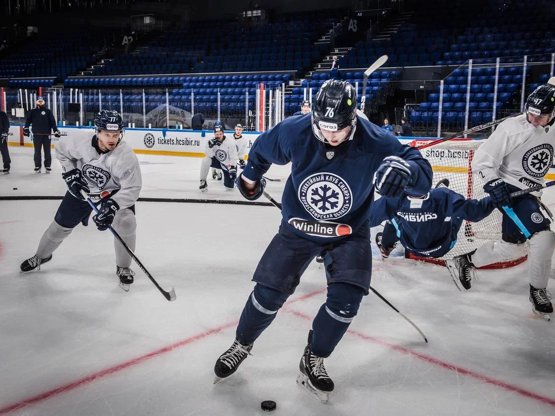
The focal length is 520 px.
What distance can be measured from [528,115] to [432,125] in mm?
7069

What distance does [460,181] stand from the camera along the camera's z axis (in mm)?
4633

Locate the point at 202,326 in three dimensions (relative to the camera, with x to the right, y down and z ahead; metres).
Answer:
(-0.38, 0.61, 2.69)

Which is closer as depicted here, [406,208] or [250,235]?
[406,208]

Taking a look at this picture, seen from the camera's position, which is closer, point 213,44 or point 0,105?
point 0,105

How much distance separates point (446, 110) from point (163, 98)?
7019 millimetres

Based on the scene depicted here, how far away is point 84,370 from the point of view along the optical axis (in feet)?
7.28

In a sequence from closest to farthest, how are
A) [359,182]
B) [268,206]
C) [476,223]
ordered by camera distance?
[359,182] < [476,223] < [268,206]

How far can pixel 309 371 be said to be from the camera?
6.71 feet

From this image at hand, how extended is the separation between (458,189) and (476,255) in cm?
165

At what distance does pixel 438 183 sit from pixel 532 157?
787 mm

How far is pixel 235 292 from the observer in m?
3.23

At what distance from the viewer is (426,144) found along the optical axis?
423 cm

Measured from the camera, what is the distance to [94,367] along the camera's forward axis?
2.24 metres

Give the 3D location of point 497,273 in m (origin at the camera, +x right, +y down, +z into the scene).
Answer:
(1.58, 0.47, 3.71)

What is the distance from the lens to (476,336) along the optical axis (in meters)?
2.59

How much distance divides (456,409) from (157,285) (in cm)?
163

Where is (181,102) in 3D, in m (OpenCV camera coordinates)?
(-2.38, -2.63, 13.05)

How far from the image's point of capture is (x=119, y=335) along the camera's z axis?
2580mm

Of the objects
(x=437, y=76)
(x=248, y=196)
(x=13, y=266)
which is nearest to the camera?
(x=248, y=196)

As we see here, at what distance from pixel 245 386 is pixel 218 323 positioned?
0.67 metres

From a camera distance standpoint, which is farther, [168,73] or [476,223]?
[168,73]

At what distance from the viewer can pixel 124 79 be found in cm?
1865
